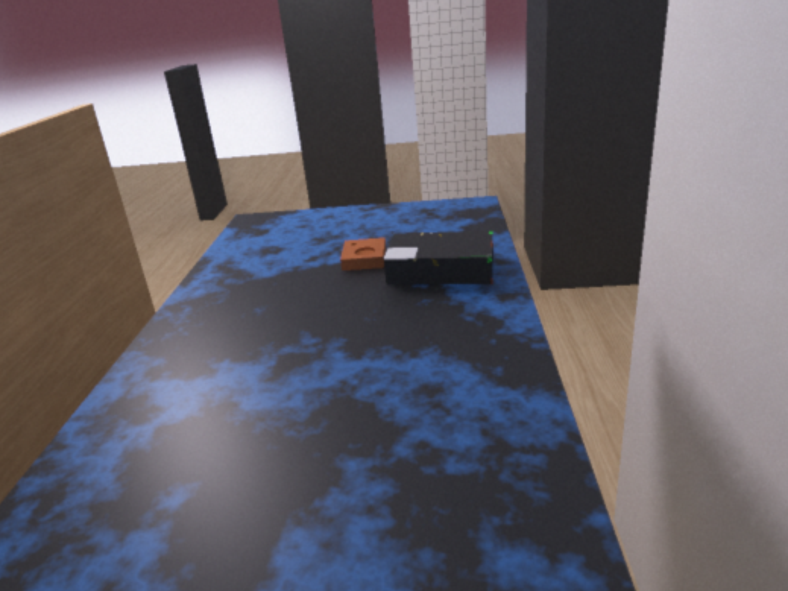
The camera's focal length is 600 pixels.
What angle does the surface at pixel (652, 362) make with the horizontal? 90°
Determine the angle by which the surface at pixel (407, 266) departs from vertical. 2°
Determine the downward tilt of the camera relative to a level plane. 27°
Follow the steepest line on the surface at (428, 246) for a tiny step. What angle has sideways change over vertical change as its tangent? 90°
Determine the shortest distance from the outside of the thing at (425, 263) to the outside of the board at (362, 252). 1.2 centimetres
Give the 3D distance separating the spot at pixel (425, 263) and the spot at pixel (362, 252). 13.7 centimetres
